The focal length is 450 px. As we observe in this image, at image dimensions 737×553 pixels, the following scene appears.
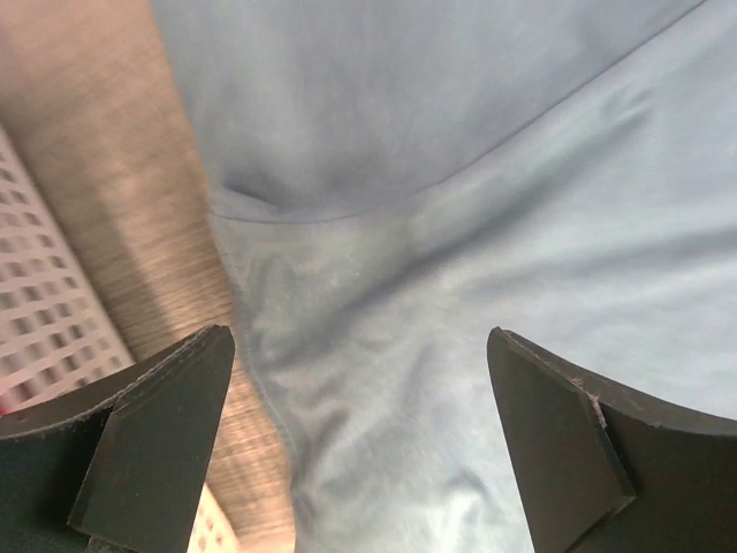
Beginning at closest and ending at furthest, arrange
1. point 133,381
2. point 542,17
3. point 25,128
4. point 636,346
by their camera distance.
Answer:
point 133,381
point 542,17
point 636,346
point 25,128

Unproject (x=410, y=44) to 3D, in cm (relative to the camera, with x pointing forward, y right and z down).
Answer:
(17.3, 1.6, -9.0)

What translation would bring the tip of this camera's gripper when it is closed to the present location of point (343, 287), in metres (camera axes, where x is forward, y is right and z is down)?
(0.055, -0.008, -0.014)

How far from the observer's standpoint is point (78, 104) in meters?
0.20

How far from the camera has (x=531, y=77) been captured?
0.557ft

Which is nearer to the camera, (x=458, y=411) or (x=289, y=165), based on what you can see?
(x=289, y=165)

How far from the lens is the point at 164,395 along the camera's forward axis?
3.83 inches

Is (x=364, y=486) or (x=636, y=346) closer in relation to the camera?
(x=636, y=346)

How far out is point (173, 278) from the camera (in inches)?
8.70

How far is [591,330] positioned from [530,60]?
112 millimetres

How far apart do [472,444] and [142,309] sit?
0.582 ft

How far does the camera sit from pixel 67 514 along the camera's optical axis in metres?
0.07

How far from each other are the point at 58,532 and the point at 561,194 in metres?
0.18

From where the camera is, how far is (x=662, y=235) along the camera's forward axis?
178 mm

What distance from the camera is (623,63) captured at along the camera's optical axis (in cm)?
16.4

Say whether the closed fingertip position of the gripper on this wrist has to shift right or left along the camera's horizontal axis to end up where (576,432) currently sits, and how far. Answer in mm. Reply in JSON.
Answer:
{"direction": "right", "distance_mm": 43}

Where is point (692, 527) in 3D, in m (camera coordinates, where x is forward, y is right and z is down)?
(0.061, 0.044, 0.034)

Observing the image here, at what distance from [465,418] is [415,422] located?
0.079ft

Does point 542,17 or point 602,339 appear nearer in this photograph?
point 542,17

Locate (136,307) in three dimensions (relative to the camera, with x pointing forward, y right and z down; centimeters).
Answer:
(22.9, -11.9, 1.4)

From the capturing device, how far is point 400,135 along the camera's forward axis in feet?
0.60

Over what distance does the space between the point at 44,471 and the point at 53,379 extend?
0.14 metres

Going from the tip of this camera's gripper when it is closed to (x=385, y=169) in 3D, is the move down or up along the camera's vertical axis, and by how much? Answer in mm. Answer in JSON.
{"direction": "up", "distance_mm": 63}

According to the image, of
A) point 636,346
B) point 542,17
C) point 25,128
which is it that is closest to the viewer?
point 542,17

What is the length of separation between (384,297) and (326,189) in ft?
0.18

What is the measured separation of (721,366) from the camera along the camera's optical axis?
187 millimetres

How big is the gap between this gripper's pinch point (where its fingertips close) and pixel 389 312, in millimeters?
57
